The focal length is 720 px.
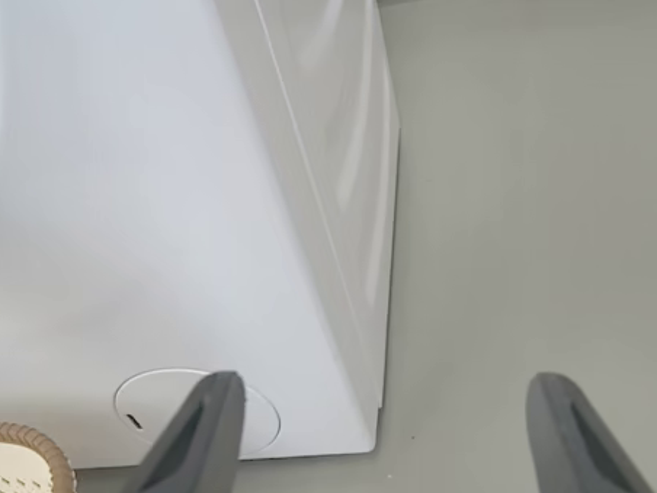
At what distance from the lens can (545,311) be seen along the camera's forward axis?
0.538 meters

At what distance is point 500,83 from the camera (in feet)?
2.538

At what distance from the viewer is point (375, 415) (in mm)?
464

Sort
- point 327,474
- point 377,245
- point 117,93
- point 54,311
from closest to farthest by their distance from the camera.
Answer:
point 117,93, point 54,311, point 327,474, point 377,245

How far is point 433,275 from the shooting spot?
593mm

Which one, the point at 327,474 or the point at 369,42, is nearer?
the point at 327,474

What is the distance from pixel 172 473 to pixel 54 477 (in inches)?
13.44

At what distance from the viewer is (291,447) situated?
1.542 ft

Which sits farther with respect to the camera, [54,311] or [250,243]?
[54,311]

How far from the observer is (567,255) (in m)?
0.574

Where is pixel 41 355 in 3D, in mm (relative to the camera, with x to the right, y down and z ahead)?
(-167, 64, 420)

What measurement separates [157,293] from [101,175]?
0.249ft

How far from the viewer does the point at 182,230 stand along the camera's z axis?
338 mm

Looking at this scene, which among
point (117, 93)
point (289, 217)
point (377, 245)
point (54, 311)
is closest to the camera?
point (117, 93)

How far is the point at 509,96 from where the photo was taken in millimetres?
749

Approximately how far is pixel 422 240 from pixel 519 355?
0.499 feet

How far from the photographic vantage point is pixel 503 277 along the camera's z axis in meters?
0.575

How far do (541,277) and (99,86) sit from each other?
0.391 metres

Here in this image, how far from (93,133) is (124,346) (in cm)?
14.7

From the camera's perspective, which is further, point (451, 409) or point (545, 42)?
point (545, 42)

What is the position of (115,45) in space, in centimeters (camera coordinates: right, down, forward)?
(-8.0, -7.5, 27.4)

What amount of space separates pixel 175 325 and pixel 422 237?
0.298m

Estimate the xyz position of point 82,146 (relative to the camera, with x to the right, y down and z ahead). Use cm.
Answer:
(-10.4, -4.2, 30.9)
